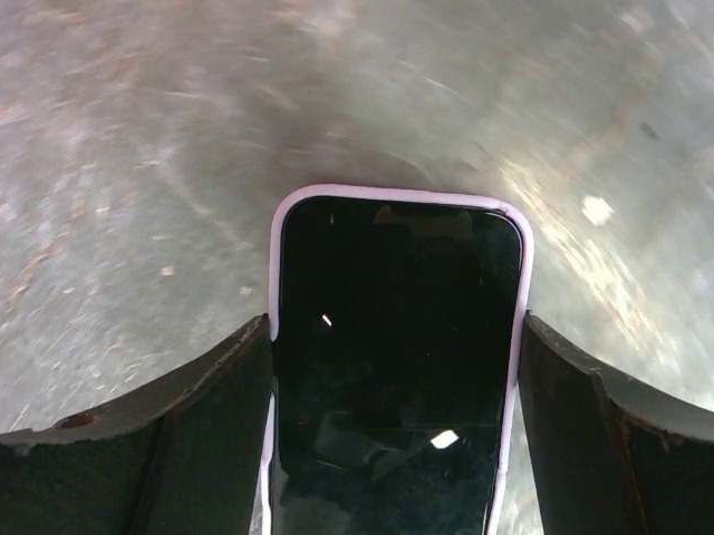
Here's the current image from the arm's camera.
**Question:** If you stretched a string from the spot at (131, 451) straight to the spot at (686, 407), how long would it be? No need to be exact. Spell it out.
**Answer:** Three inches.

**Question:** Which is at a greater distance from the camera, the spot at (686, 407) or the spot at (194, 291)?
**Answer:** The spot at (194, 291).

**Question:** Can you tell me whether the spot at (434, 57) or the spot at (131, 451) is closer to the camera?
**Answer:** The spot at (131, 451).

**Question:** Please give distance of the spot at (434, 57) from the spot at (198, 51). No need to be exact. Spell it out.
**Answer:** Three inches.

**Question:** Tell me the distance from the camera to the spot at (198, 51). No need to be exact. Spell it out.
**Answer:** Six inches.

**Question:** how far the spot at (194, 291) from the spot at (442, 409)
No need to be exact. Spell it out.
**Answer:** Three inches.

